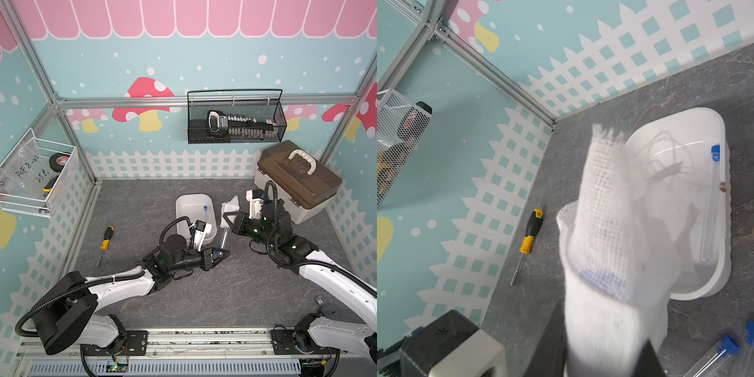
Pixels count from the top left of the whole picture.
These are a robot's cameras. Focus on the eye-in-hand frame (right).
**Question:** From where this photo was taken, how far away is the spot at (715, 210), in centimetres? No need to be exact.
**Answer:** 31 centimetres, roughly.

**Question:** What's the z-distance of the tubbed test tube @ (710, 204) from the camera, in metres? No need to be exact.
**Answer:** 0.32 metres, roughly.

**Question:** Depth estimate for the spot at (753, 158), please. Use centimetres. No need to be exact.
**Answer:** Depth: 30 centimetres.

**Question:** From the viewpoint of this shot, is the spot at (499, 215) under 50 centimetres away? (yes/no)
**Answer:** No

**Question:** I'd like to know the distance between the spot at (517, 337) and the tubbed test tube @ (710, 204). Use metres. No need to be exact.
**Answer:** Looks like 0.46 metres.

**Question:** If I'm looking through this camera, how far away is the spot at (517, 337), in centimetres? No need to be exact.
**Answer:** 53 centimetres, roughly.

